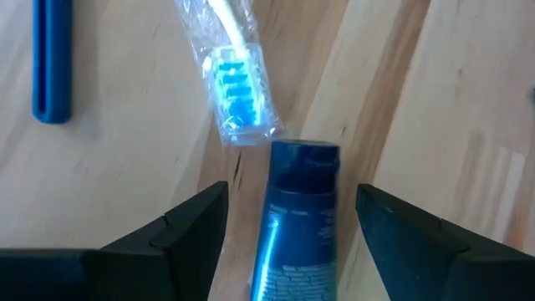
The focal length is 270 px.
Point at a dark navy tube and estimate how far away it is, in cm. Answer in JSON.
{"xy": [294, 276], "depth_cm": 10.3}
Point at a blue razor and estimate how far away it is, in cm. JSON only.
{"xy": [58, 49], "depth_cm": 10.7}
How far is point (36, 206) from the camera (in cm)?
10.6
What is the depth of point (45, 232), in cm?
10.6
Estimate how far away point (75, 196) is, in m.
0.11
